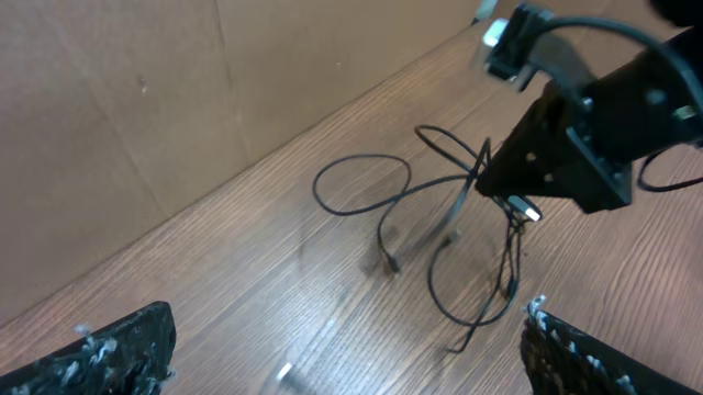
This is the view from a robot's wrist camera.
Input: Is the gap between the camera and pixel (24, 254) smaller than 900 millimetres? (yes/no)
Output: Yes.
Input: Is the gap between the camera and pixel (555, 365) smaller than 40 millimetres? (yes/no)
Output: No.
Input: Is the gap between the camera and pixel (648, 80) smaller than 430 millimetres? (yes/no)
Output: Yes.
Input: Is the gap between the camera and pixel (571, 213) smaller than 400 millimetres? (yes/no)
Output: No.
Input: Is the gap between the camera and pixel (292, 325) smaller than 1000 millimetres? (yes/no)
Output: Yes.
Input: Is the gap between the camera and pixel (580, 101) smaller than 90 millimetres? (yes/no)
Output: No.
